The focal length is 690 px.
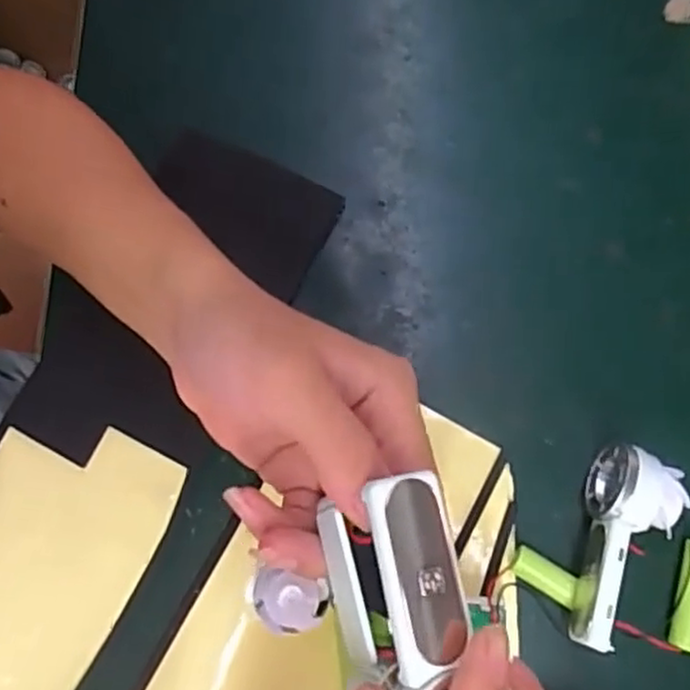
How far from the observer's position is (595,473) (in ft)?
1.173

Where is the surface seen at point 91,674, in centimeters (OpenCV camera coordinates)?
(-12.5, 15.9, 36.2)

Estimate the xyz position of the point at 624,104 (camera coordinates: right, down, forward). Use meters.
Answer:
(0.173, -0.151, 0.408)

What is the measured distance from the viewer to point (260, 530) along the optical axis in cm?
25.1

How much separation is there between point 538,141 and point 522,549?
232 mm

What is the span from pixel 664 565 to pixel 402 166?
25.4 centimetres

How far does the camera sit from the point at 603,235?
0.394 meters

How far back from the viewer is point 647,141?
0.403 metres

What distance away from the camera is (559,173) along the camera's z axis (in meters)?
0.400

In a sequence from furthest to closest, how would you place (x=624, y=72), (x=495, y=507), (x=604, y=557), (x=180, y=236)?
(x=624, y=72) → (x=495, y=507) → (x=604, y=557) → (x=180, y=236)

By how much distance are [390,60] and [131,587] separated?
33.7cm

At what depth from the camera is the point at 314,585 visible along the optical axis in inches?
13.27

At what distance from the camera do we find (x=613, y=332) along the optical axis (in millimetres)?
385

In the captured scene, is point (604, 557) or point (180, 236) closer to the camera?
point (180, 236)

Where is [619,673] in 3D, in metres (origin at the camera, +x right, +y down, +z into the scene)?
(0.134, 0.156, 0.351)

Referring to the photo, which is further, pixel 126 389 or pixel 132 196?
pixel 126 389

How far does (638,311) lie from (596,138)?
0.109m

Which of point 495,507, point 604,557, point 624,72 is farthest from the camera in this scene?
point 624,72

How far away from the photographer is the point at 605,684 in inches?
13.75

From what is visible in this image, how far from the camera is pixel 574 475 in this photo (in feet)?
1.207

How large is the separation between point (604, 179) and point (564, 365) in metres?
0.116

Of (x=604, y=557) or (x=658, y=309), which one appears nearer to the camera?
(x=604, y=557)
